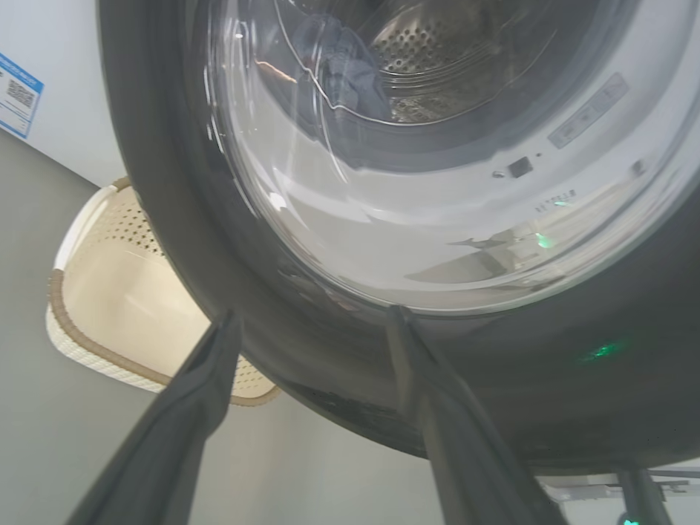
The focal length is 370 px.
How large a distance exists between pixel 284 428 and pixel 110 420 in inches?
10.40

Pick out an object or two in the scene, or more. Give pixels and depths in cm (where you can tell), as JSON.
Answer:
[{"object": "door", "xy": [184, 217]}, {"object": "basket", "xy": [102, 305], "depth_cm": 45.0}]

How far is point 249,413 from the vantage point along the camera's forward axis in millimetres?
546

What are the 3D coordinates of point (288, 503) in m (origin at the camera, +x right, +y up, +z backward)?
(-0.092, -0.361, -0.543)

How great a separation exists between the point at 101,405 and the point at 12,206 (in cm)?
26.4

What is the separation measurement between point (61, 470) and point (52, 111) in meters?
0.396

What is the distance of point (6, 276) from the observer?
1.228ft

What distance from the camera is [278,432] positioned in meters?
0.577

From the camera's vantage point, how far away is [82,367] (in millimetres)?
402

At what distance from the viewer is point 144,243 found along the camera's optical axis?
50.3 centimetres

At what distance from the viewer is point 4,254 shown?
37.9 centimetres

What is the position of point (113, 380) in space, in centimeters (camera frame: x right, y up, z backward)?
(-28.7, -14.4, -42.2)

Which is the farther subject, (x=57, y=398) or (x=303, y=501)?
(x=303, y=501)

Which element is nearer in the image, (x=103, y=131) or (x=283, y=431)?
(x=103, y=131)

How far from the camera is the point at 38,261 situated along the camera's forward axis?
15.95 inches

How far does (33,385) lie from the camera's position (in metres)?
0.362

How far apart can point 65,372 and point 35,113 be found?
30.4cm
